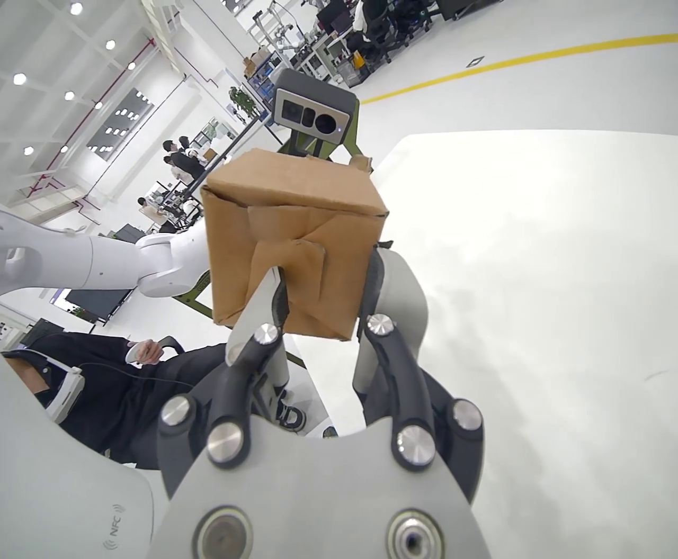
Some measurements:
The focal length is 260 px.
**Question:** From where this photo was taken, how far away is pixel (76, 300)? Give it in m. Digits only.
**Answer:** 3.554

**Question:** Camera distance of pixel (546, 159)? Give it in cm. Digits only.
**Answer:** 36.9

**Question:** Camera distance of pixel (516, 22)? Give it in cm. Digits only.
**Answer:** 213.5

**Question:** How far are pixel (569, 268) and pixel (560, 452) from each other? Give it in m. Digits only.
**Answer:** 0.199

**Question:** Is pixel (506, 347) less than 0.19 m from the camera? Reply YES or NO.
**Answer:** NO

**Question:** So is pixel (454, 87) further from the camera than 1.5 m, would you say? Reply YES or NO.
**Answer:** YES

